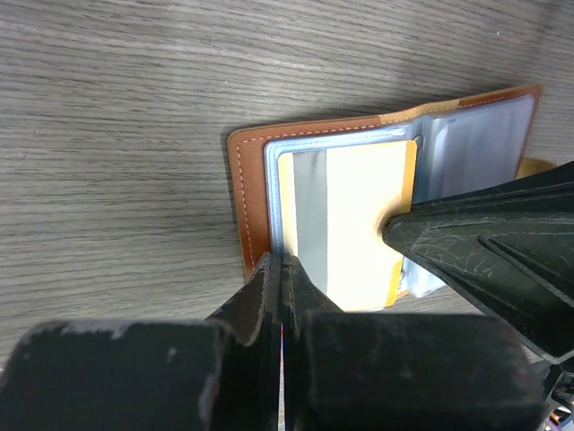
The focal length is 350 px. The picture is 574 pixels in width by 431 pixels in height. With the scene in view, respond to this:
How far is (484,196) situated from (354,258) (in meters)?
0.06

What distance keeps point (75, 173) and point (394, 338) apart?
111mm

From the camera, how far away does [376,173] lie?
14.7 cm

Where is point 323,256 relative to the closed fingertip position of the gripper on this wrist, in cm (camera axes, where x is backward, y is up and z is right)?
(-0.7, 0.1, 1.9)

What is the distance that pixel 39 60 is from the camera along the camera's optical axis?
9.5 cm

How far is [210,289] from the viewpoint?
14.8 cm

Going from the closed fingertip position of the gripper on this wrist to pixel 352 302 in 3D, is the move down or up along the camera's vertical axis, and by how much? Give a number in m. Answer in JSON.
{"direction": "down", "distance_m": 0.024}

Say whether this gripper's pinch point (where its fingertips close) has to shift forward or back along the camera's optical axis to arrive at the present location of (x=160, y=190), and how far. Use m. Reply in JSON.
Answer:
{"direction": "back", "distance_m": 0.026}

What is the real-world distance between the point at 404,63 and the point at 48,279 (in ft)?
0.51

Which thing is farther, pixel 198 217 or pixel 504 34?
pixel 504 34

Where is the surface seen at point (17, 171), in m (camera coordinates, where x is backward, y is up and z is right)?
(-0.103, 0.014, -0.080)

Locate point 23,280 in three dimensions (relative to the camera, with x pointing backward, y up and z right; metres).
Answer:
(-0.116, -0.021, -0.088)

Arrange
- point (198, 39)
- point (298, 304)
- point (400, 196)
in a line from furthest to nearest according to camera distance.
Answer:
point (400, 196) → point (198, 39) → point (298, 304)

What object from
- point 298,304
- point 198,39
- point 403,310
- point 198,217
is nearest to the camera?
point 298,304

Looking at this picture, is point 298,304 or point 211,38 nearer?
point 298,304

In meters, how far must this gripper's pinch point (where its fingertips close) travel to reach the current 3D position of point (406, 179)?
0.07

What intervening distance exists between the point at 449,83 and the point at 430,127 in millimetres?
25

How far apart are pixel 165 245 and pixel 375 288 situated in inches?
4.03

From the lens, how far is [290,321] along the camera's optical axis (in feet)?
0.25

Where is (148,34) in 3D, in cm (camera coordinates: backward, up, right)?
(-10.3, 5.4, -4.1)

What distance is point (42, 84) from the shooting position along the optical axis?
98 mm

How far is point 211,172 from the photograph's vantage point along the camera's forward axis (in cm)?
12.8

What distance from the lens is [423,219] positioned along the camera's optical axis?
0.456 feet

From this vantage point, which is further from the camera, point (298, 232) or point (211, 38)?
point (298, 232)

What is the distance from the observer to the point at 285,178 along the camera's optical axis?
13.5 centimetres

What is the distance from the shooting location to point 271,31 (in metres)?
0.12

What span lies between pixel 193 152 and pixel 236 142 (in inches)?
0.60
